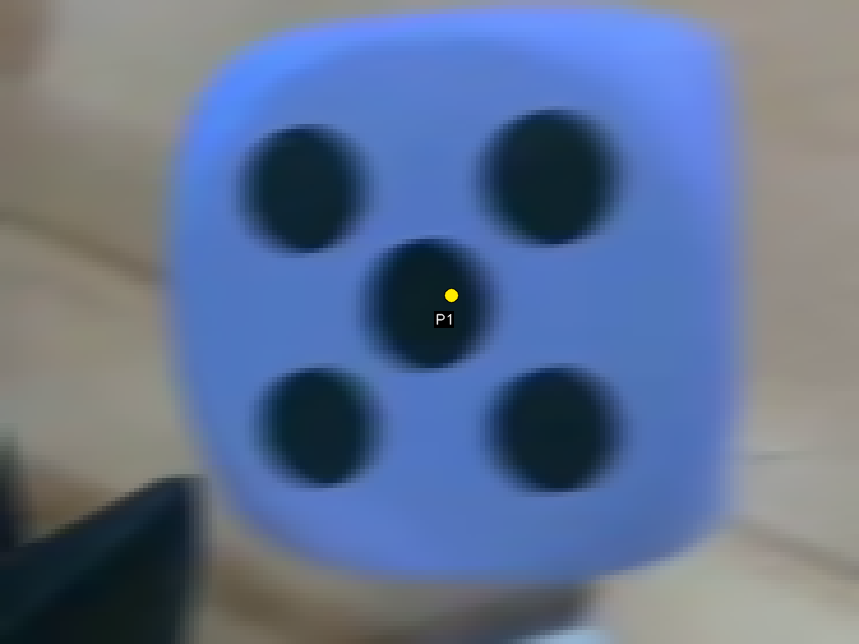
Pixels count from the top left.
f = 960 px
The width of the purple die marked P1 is 8 centimeters.
